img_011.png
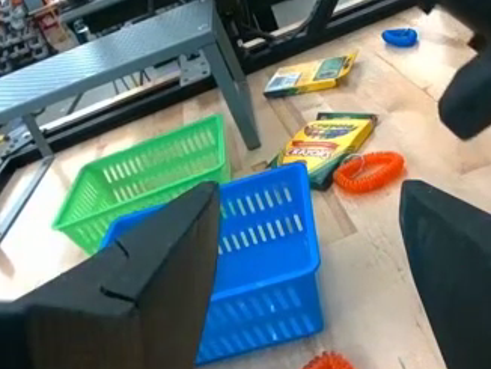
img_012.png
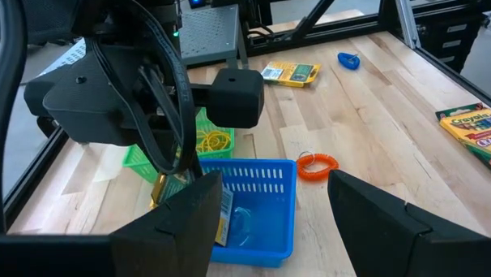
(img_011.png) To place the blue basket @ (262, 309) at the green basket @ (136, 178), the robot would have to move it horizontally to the left in the image.
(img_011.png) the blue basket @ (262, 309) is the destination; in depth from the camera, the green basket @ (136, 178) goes closer
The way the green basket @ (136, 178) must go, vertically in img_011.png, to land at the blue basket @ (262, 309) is down.
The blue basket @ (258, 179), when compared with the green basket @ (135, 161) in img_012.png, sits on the right.
